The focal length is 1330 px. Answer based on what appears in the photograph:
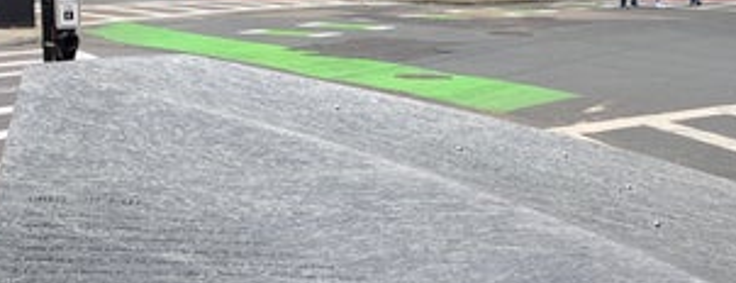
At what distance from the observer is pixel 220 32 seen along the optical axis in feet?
78.1

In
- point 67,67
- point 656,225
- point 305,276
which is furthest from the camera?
point 67,67

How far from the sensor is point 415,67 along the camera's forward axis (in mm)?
17956

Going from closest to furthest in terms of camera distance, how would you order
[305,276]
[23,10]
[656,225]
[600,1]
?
[305,276] < [656,225] < [23,10] < [600,1]

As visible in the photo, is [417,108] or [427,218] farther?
[417,108]

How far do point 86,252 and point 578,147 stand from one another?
2.68m

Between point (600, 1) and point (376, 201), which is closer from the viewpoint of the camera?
point (376, 201)

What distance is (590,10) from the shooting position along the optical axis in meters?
31.7

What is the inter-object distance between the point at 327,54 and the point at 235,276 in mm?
15968

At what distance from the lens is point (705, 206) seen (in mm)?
4952

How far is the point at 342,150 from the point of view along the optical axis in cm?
464

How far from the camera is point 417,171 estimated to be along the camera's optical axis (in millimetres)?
4504

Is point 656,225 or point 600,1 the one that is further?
point 600,1

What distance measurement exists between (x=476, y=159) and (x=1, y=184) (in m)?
1.73

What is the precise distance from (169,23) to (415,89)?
464 inches

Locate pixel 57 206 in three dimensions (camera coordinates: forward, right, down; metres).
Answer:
(4.00, -0.91, 0.19)

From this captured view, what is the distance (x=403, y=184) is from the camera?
4.30 meters

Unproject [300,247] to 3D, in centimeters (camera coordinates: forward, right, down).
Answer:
(383, -19, 30)

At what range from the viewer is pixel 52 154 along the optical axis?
171 inches

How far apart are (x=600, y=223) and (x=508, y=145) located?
122 cm

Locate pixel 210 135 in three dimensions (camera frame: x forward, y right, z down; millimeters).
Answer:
(4554, -531, -21)

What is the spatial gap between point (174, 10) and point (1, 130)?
17.9 meters

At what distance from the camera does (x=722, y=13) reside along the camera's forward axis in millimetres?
30978
